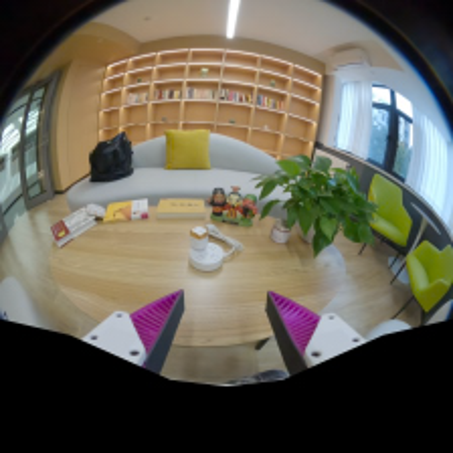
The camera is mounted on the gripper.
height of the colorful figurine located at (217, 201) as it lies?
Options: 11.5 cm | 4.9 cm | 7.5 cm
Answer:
11.5 cm
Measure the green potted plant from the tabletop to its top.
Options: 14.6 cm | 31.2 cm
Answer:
31.2 cm
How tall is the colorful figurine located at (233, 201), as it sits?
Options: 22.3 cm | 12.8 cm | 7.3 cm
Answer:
12.8 cm
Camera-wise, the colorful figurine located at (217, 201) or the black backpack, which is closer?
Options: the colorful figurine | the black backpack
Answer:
the colorful figurine
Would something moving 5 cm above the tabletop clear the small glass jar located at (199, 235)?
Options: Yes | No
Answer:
No
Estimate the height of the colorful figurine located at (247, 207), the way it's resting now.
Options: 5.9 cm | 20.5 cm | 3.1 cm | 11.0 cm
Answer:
11.0 cm
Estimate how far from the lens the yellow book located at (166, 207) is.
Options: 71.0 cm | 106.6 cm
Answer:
71.0 cm
